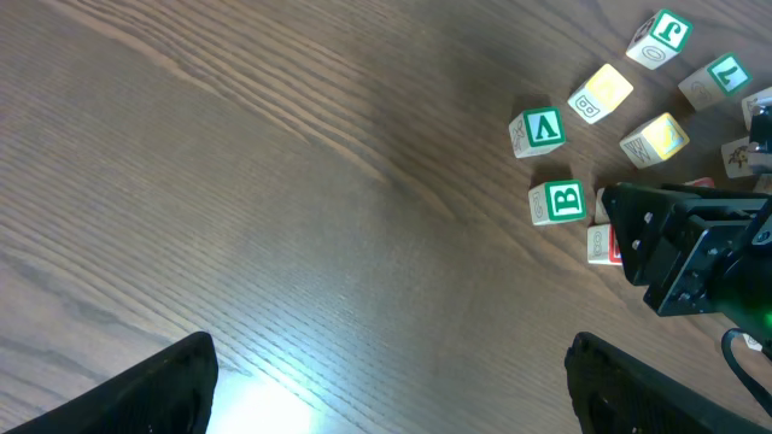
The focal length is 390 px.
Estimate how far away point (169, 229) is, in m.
0.306
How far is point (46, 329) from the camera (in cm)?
29.1
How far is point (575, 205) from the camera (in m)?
0.297
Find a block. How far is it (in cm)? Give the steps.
Pixel: (604, 91)
Opposite edges: (586, 80), (614, 108)
Apparent span = √((614 - 586)² + (108 - 80)²) = 40 px
Physical span ≈ 3.2 cm
Depth = focal length × physical span / apparent span = 390 × 3.2 / 40 = 31.2 cm
